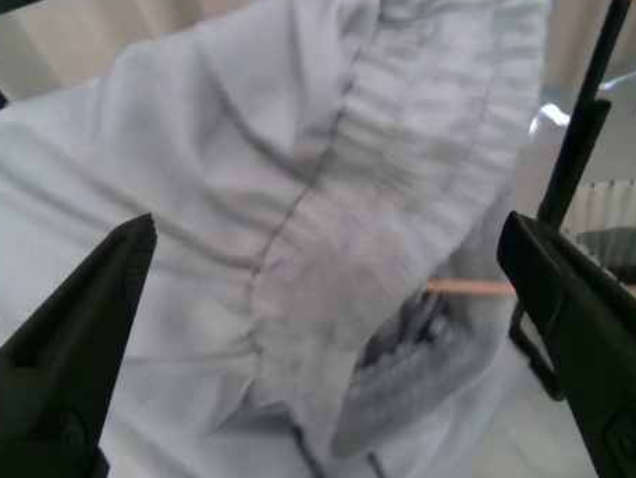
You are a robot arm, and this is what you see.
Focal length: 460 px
Camera distance of point column 514, row 411? Tell me briefly.
45 inches from the camera.
How much is the distance from point column 633, row 227 to point column 557, row 406? Tell me briefly.
Looks like 18 inches.
Could you estimate how far point column 557, row 406 is from the camera? Tell me briefly.
It's 45 inches away.
Tell me whether point column 567, row 57 is closer to the camera than point column 617, row 255. Reply YES or NO.
NO.
Estimate depth: point column 63, row 32. Tell me briefly.
I'd say 40 inches.
Is point column 633, row 227 in excess of 60 inches from the lens? Reply YES or NO.
NO.
